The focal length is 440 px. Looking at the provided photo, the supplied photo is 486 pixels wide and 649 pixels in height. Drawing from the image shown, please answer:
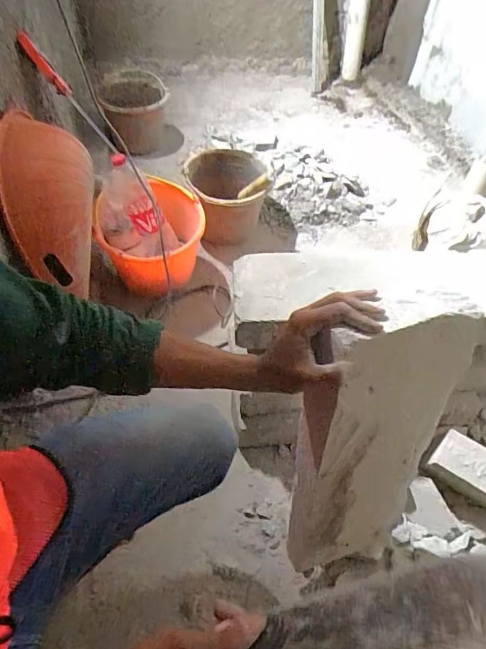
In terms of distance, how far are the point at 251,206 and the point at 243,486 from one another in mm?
727

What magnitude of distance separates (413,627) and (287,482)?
60.5 cm

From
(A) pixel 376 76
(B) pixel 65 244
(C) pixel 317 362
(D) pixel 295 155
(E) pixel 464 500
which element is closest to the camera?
(C) pixel 317 362

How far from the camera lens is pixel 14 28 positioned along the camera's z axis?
41.41 inches

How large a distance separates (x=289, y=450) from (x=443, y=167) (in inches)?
53.44

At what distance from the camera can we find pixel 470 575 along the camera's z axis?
325mm

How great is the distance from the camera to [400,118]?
6.093 ft

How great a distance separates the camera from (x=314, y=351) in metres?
0.468

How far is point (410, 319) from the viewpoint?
483 mm

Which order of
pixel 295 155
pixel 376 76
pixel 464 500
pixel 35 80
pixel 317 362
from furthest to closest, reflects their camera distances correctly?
pixel 376 76
pixel 295 155
pixel 35 80
pixel 464 500
pixel 317 362

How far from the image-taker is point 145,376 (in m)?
0.512

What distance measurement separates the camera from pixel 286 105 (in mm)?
1890

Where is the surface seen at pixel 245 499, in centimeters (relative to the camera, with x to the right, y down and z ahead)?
(0.4, 34.7, 87.6)

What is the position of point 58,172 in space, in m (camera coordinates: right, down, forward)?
(-0.363, -0.299, 0.870)

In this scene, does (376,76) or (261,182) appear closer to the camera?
(261,182)

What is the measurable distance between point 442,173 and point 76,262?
1.432 meters

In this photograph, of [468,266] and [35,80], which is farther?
[35,80]

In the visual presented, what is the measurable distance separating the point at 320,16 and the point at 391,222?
1048 millimetres

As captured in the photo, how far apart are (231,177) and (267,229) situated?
0.192 meters

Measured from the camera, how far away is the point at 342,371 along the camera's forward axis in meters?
0.457

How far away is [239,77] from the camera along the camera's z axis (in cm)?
209.6

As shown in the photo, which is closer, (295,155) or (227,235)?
(227,235)

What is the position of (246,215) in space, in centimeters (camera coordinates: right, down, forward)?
(1.1, -30.7, 124.3)
